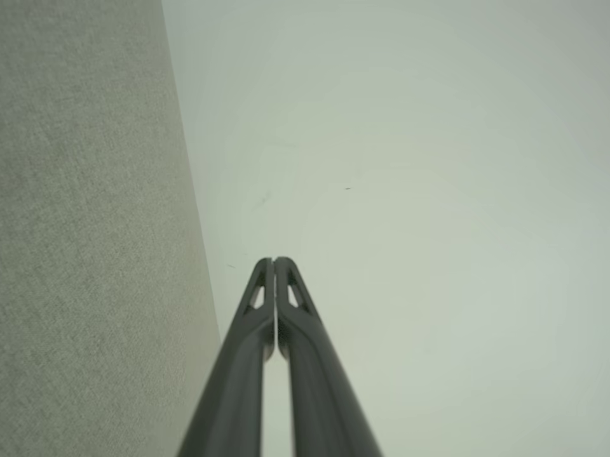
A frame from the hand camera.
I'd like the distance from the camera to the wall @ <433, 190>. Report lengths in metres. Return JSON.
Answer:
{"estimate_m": 0.543}
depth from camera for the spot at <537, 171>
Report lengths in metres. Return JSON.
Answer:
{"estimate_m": 0.527}
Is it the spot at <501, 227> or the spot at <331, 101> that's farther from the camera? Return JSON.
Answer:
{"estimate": "spot at <501, 227>"}
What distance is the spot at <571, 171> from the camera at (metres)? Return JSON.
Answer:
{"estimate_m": 0.528}
